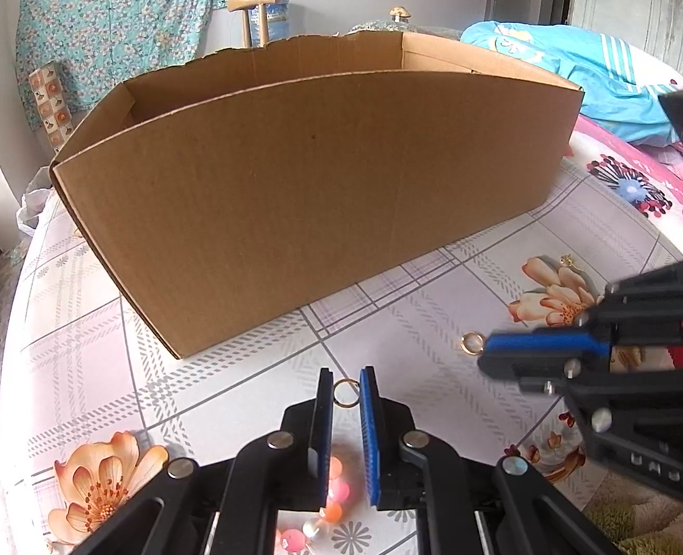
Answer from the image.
Can you tell how far pixel (565, 258) is from the camera, in mm? A rough figure will do. Use a full sentence.

The picture puts pixel (565, 258) at a depth of 202 millimeters.

Roughly how far is pixel (553, 185) from pixel (312, 156) in the actual scene, in mm? A rough figure will do. Use a full sentence.

Between pixel (553, 185) and pixel (312, 156), the distance is 269 millimeters.

What's the depth of pixel (94, 438) in this frame, in mm? A rough figure will do. Use a full sentence.

The estimated depth of pixel (94, 438) from the camera is 116 millimeters.

Let me know the depth of pixel (258, 463). I need it in mm. A rough figure will do. Use a full sentence.

The distance from the camera to pixel (258, 463) is 65 millimeters.

